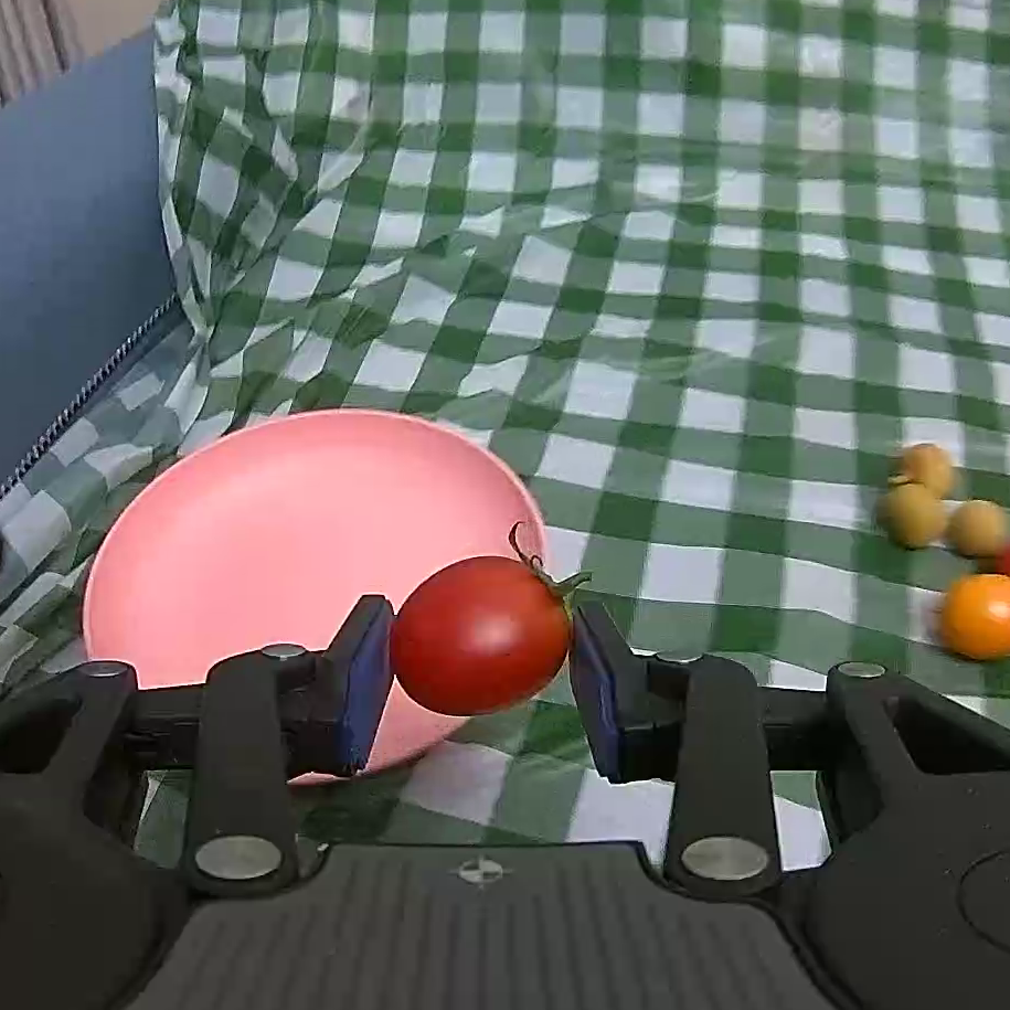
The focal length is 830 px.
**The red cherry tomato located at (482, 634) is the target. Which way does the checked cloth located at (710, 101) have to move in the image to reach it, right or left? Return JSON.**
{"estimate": "left"}

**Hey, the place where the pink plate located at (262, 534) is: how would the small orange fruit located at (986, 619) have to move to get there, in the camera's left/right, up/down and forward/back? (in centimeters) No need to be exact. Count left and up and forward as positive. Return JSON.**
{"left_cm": 30, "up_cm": 3, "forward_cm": 9}

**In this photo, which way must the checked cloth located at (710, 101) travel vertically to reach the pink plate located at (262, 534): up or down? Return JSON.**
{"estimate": "down"}

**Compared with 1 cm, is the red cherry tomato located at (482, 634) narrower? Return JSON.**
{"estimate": false}

